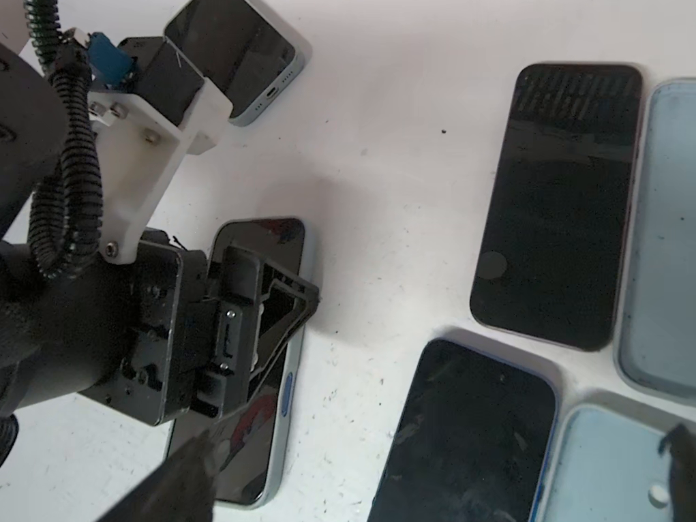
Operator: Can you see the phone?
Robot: Yep.
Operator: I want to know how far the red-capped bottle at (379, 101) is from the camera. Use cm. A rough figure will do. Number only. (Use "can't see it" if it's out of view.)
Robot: can't see it
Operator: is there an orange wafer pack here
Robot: Nope.
